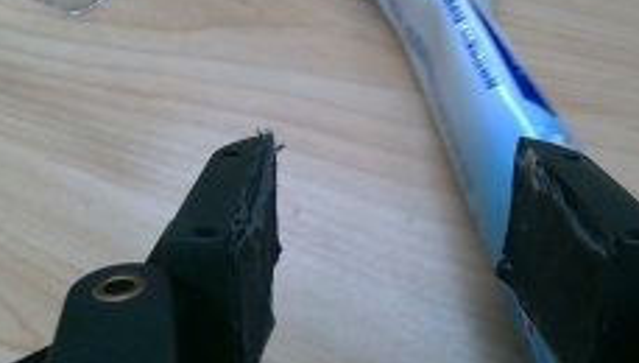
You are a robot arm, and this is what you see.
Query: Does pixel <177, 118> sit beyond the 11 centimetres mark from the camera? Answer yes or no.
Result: Yes
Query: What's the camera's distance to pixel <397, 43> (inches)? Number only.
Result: 8.5
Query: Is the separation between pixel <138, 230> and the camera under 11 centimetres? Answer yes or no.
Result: No
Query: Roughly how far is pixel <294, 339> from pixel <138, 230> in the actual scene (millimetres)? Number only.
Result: 56
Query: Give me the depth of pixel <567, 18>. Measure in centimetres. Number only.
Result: 22.3
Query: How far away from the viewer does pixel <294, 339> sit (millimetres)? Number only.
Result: 159
